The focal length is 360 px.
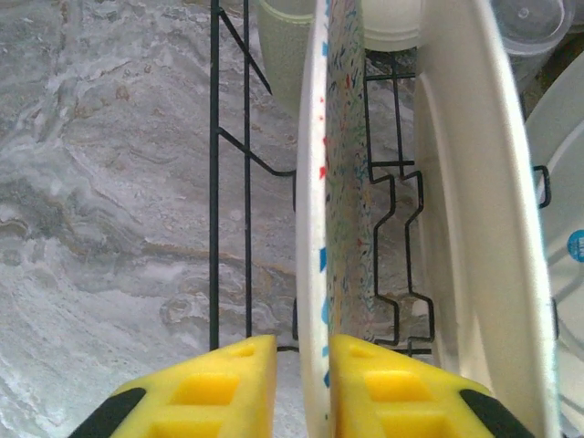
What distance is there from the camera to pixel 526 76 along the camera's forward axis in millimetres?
241

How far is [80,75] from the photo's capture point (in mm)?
353

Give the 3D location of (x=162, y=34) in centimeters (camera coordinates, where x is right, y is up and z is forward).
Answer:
(-13.3, 18.4, 35.3)

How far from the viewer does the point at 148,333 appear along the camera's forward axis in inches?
12.28

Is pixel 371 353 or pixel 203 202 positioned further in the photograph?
pixel 203 202

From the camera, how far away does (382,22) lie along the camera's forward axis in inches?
11.04

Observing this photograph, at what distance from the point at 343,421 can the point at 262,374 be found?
0.017 metres

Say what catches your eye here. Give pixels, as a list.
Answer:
- speckled plate (343, 182)

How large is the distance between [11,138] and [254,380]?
40.8 centimetres

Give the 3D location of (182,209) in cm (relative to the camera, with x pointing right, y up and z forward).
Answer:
(-10.4, 0.9, 32.5)

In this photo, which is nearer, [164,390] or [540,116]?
[164,390]

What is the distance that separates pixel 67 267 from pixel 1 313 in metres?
0.073

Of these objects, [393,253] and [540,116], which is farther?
[393,253]

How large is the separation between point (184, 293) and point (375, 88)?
0.830 feet

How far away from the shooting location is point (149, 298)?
0.316 metres

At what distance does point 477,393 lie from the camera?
0.061m

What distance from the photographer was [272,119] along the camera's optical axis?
0.331m

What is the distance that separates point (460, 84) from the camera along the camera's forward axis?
0.086 metres
